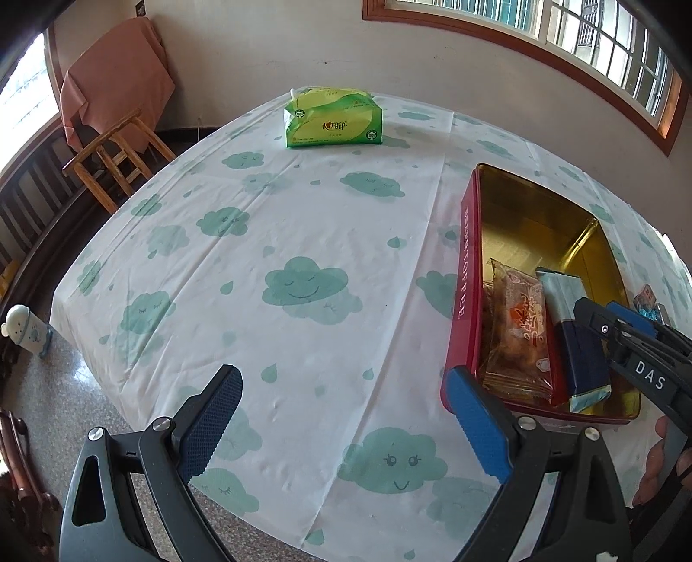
**Which of these two is further from the camera: the green tissue pack at (333,119), the spot at (306,430)?**
The green tissue pack at (333,119) is further away.

**Between the spot at (417,436) and the spot at (437,126), which is further from where the shot was taken?**
The spot at (437,126) lies farther out.

**Now determine: the spot at (478,87) or the spot at (433,451), which is farther from the camera?**
I think the spot at (478,87).

**what depth is the spot at (411,506) at
No need to be exact.**
It's 12 cm away.

**How much distance separates the camera from the spot at (517,364)? No need to be exact.**
13 cm or so.

**If you stretched a string from the spot at (411,506) straight to the green tissue pack at (333,119), how long would it be? No need to be exact.**
Approximately 40 cm.

